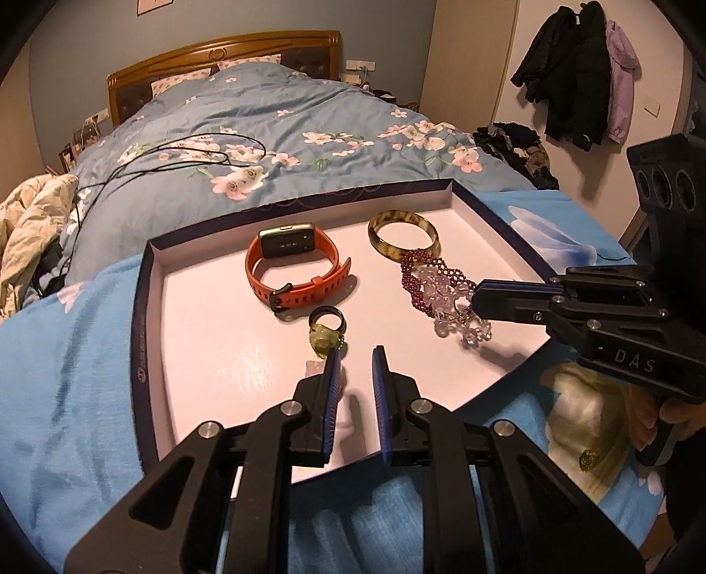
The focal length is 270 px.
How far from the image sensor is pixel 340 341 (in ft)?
0.515

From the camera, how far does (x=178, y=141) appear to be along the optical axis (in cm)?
50.9

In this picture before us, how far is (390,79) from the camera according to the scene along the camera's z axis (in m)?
1.873

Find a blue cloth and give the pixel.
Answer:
[66, 398]

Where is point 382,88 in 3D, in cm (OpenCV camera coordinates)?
(24.6, -173.2, 192.4)

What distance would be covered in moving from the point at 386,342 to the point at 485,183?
0.564 metres

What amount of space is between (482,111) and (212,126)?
5.966 feet

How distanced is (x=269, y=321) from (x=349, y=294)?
0.188ft

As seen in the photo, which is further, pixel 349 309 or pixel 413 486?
pixel 349 309

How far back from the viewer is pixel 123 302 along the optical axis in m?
0.159

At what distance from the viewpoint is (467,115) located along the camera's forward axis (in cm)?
167.5

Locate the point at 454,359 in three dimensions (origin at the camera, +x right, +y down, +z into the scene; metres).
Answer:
(0.063, 0.047, 0.160)

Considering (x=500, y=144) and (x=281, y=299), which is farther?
(x=500, y=144)

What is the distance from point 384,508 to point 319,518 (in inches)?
1.28

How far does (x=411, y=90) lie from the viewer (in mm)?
2005

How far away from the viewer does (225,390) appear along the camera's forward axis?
133mm

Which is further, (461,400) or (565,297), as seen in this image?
(461,400)

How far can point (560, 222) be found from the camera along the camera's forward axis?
1.006ft
